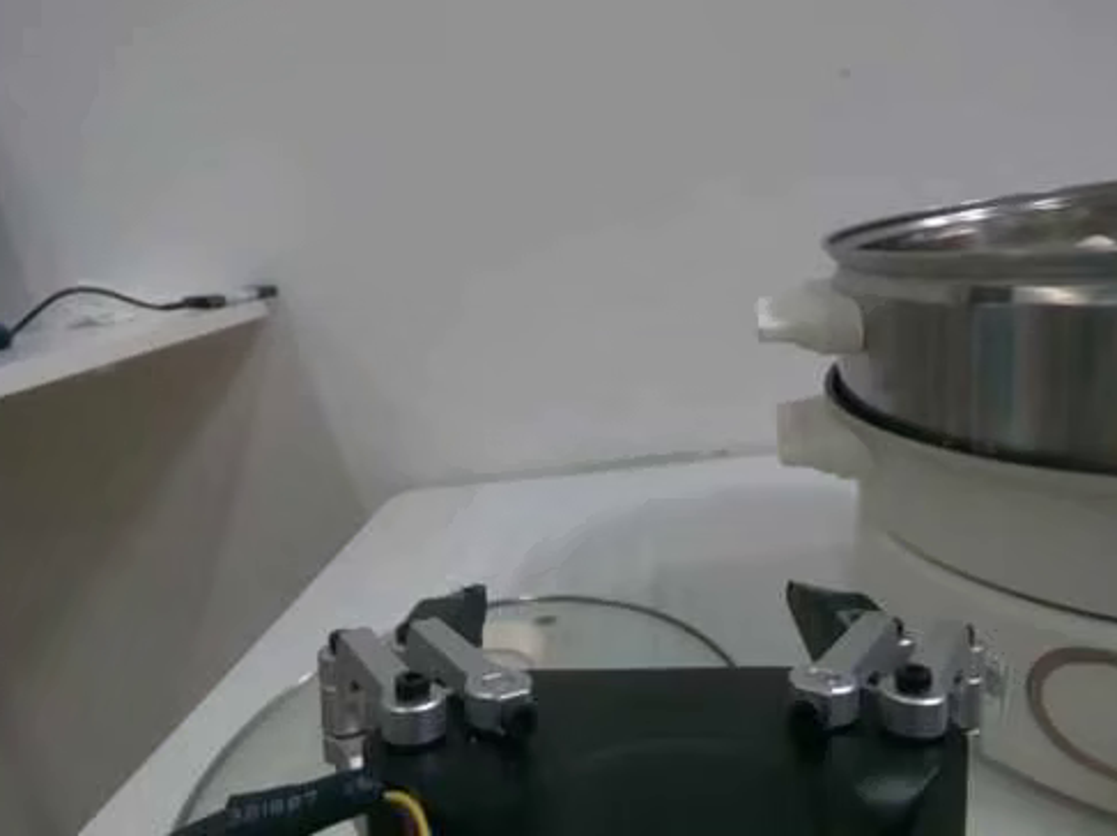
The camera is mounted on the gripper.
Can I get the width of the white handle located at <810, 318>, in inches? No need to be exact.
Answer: Width-wise, the white handle located at <810, 318> comes in at 2 in.
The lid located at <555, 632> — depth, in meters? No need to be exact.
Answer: The lid located at <555, 632> appears at a camera distance of 0.46 m.
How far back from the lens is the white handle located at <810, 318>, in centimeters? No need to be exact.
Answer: Along the camera's viewing axis, the white handle located at <810, 318> is 32 cm out.
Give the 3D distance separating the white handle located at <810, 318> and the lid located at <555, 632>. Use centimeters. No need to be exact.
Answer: A string stretched from the white handle located at <810, 318> to the lid located at <555, 632> would measure 25 cm.
